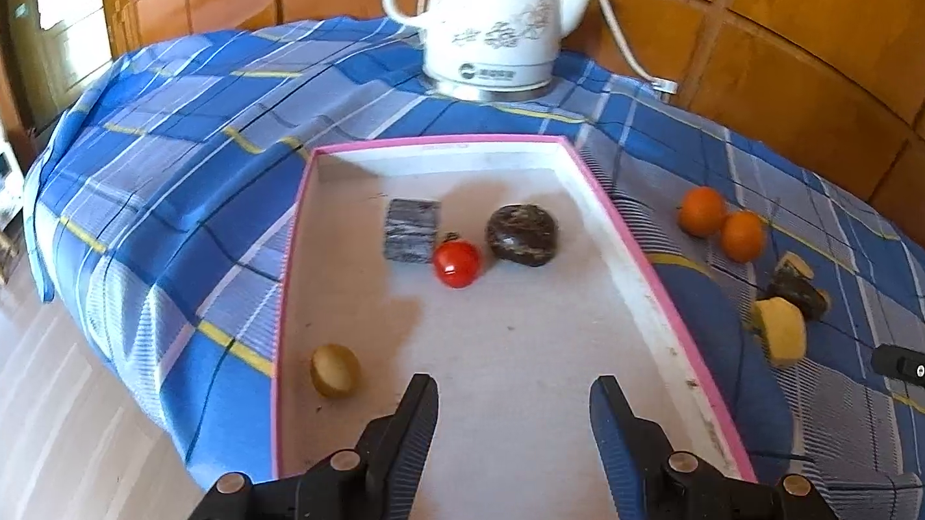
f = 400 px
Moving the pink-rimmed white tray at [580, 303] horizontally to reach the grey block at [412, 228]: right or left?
left
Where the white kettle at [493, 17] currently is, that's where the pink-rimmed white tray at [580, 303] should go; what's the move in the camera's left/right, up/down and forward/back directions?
left 56 mm, up 265 mm and forward 99 mm
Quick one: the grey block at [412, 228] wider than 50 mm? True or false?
false
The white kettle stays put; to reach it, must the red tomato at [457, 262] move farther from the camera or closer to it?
farther
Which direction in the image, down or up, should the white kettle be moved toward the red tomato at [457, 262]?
down
